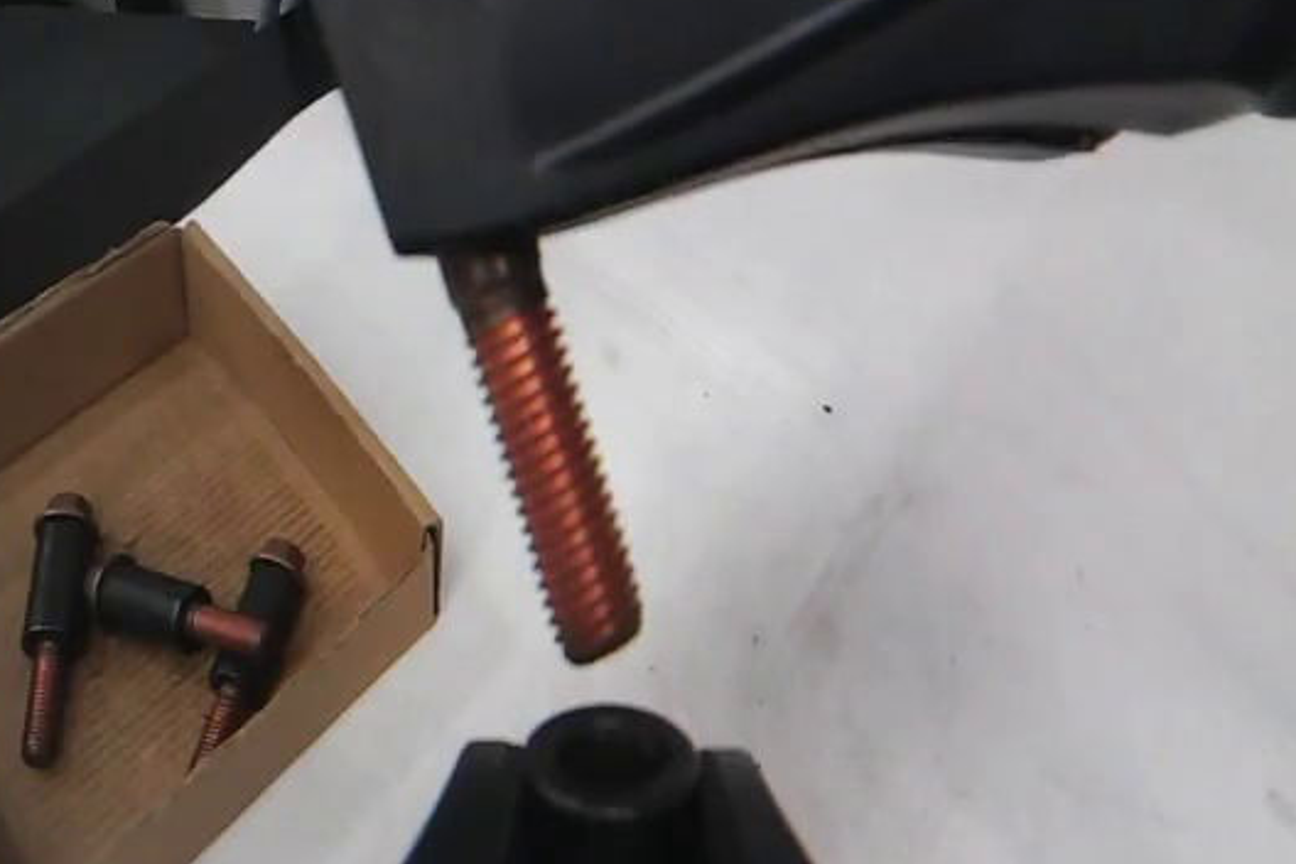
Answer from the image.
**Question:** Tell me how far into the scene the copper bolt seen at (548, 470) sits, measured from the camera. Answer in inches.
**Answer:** 4.1 in

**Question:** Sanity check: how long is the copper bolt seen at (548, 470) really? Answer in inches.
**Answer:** 1.5 in

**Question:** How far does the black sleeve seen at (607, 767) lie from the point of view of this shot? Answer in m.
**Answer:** 0.104 m

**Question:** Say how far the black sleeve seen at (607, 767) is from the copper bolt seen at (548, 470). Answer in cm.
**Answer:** 2.6 cm

